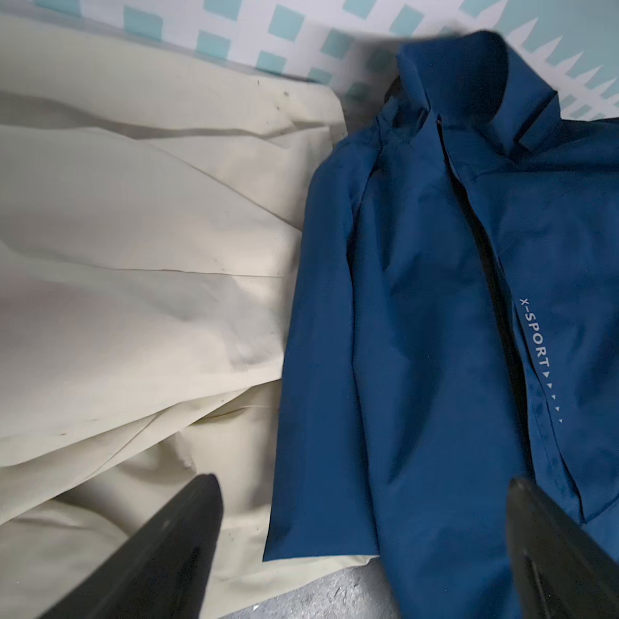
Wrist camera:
measured depth of the zipper	26.1cm.
fingertip-to-zipper lateral offset	Right 9.9cm.
